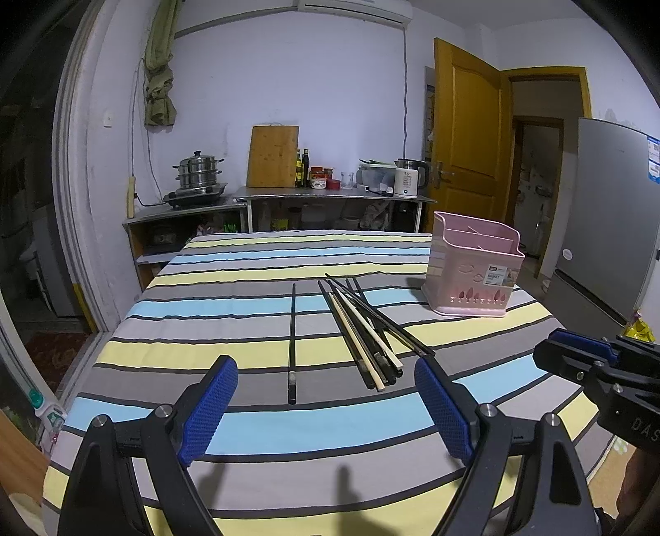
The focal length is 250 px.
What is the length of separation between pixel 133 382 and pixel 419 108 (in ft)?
7.215

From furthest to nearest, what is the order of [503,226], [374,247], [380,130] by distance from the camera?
[380,130], [374,247], [503,226]

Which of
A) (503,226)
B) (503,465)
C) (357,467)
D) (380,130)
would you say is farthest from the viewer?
(380,130)

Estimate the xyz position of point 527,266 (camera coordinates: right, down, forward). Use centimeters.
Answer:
(264.5, -29.3, 256.2)

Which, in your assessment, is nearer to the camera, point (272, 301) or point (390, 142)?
point (272, 301)

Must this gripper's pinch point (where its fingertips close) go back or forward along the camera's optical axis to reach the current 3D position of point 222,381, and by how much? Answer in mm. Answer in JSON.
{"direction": "back", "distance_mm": 40}

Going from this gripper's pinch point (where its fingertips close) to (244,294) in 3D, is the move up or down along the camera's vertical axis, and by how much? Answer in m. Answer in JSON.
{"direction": "up", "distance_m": 0.025}

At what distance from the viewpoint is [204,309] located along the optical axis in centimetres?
34.5

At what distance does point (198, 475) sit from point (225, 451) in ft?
0.111

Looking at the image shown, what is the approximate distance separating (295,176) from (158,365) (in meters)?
1.543

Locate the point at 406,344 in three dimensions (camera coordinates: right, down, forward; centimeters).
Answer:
(9.8, 7.0, 29.7)

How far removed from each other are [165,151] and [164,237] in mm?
664

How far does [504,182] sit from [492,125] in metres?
0.497

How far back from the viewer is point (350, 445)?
7.25 inches

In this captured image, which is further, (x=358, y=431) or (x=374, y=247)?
(x=374, y=247)

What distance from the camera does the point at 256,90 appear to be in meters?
1.275

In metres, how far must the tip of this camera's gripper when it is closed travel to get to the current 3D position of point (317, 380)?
0.132

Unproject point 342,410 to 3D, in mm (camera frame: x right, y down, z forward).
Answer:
(14, 113, 216)

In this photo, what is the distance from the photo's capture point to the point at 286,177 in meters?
1.539

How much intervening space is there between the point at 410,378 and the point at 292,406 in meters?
0.128

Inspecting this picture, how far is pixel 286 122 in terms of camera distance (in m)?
1.430

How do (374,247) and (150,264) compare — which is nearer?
(374,247)

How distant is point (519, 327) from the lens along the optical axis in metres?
0.321

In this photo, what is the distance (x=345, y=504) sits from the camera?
136mm

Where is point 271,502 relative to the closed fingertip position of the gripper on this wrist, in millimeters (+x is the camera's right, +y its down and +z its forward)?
(-40, 123, 2)

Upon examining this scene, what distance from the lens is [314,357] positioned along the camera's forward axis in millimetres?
278

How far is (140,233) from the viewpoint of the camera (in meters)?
1.178
